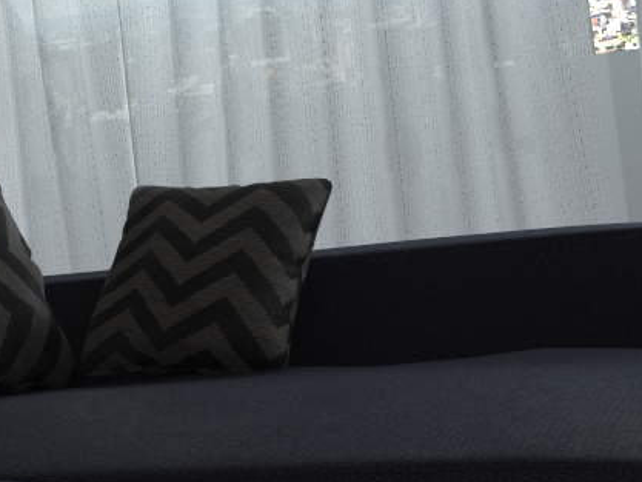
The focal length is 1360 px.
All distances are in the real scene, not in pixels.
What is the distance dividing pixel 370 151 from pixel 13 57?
3.10 ft

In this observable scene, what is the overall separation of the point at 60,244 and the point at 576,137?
1.31 meters

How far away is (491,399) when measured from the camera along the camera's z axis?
1713 millimetres

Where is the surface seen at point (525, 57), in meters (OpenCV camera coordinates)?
(0.44, -0.40, 2.94)

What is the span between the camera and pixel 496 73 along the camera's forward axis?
2899 millimetres

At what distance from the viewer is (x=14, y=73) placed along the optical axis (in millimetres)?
3349

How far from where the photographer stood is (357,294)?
2.39 m

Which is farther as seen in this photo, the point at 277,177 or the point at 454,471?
the point at 277,177

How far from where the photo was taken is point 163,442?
1.69 m

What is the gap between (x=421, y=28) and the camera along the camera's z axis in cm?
303

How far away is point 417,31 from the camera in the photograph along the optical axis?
3.03 metres

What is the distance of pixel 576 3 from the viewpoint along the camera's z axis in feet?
9.42

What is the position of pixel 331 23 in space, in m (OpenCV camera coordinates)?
(0.02, -0.49, 3.06)

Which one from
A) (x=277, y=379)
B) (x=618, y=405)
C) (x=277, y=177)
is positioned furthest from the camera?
(x=277, y=177)

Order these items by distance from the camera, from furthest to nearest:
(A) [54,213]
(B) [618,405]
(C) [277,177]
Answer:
(A) [54,213]
(C) [277,177]
(B) [618,405]

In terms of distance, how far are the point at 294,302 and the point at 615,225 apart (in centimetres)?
55

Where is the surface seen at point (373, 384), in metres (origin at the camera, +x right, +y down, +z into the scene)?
(0.07, 0.20, 1.90)

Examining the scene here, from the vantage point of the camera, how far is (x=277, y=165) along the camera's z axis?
3.10 m

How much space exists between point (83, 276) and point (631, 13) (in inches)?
51.4

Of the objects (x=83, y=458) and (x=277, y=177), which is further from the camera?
(x=277, y=177)

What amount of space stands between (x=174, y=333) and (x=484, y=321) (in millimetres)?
523

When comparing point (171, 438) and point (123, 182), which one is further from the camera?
point (123, 182)

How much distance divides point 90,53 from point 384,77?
76cm
